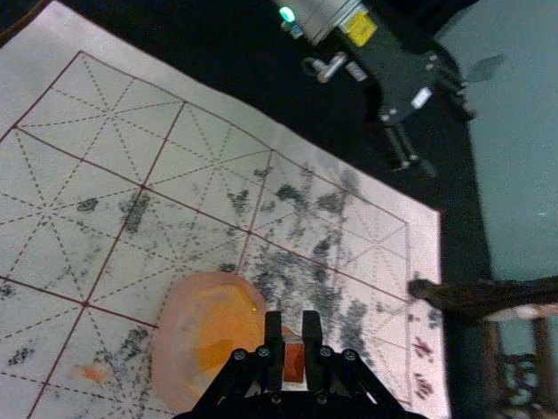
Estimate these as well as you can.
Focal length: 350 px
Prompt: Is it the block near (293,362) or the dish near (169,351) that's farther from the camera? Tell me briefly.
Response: The dish is more distant.

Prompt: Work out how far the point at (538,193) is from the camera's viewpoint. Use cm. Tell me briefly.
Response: I'd estimate 46.9 cm.

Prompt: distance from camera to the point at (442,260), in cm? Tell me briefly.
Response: 43.7 cm from the camera.

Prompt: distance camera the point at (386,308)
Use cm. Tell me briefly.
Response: About 36.4 cm from the camera.

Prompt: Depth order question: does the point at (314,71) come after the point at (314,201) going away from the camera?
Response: no

